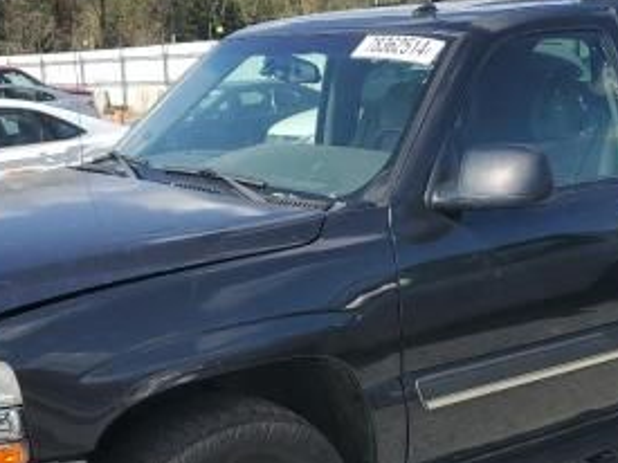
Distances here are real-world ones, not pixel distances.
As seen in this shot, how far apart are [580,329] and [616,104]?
866 mm

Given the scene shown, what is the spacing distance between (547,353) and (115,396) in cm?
162

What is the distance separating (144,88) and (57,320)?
4058 centimetres

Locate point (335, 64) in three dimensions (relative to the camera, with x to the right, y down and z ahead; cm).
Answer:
(10, -59, 420)

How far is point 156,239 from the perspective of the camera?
3270mm

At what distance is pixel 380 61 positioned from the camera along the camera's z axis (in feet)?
13.3

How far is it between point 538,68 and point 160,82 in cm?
3853

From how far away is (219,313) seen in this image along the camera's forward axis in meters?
3.16

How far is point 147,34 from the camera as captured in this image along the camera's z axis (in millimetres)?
66845

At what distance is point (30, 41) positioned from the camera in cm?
6539

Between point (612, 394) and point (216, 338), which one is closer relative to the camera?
point (216, 338)

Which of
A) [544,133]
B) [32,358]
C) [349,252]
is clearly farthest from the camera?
[544,133]

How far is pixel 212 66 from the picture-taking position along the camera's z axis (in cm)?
476

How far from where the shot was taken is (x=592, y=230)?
402 cm

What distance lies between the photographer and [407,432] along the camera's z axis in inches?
142

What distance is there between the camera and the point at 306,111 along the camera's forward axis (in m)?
4.09

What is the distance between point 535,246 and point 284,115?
1.01 m

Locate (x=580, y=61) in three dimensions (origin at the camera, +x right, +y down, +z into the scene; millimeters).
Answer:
(983, -609, 4247)

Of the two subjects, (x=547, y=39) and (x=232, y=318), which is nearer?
(x=232, y=318)

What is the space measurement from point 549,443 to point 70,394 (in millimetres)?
1933

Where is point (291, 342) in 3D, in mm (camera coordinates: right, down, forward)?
(-51, 315, 3273)

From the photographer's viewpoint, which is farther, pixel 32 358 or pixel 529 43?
pixel 529 43

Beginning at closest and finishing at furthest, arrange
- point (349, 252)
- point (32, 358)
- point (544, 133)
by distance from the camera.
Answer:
1. point (32, 358)
2. point (349, 252)
3. point (544, 133)
